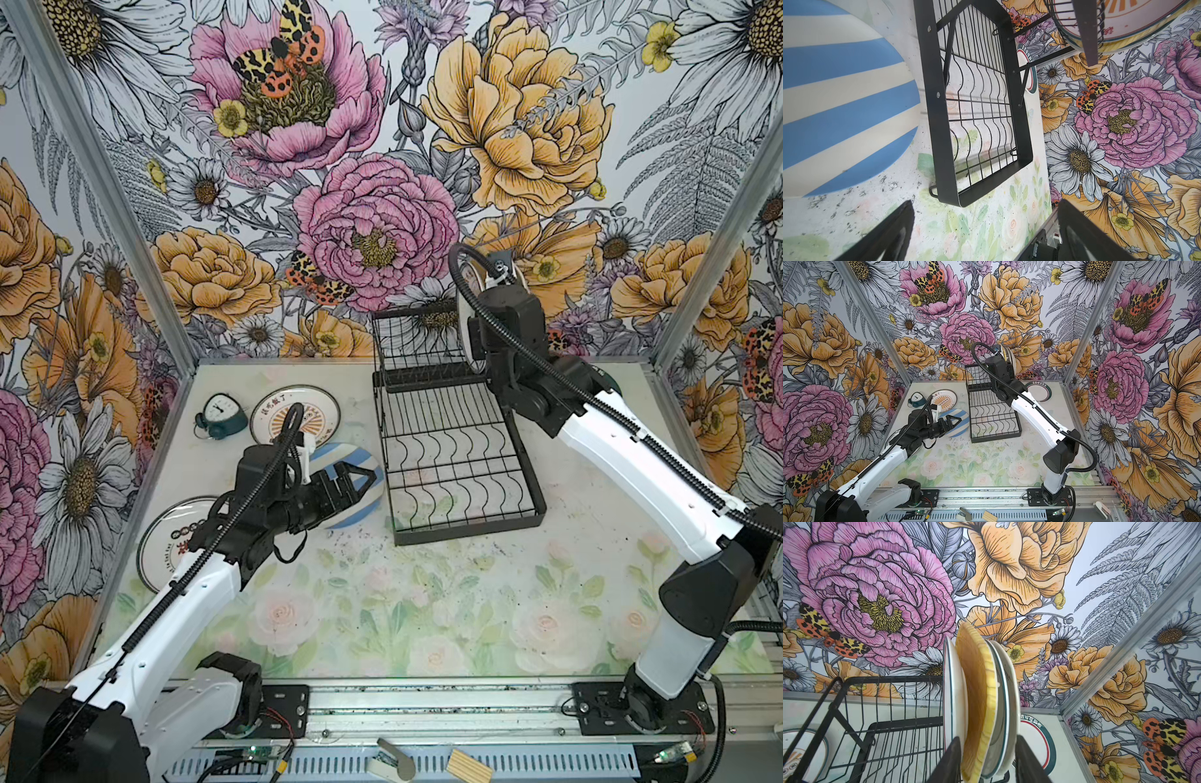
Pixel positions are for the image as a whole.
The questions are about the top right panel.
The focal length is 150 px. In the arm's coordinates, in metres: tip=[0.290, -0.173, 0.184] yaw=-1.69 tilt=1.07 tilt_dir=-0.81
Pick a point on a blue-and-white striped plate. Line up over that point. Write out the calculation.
Blue-and-white striped plate: pixel (839, 101)
Going straight down, the gripper lands at: (889, 189)
Gap right in the image ≈ -0.069 m
Gap up in the image ≈ 0.096 m
Image right, in the arm's axes = (cos(yaw), sin(yaw)) = (cos(-1.69), sin(-1.69)) = (-0.119, -0.993)
Image up, in the arm's axes = (-sin(yaw), cos(yaw)) = (0.993, -0.119)
Move = gap right · image right + gap up · image up = -0.069 · (-0.119, -0.993) + 0.096 · (0.993, -0.119) = (0.104, 0.057) m
New position = tip + move = (0.290, -0.173) + (0.104, 0.057) = (0.394, -0.116) m
Distance to move = √(0.104² + 0.057²) = 0.119 m
Lined up to begin with (within 0.02 m)? 0.119 ≥ 0.02, so no
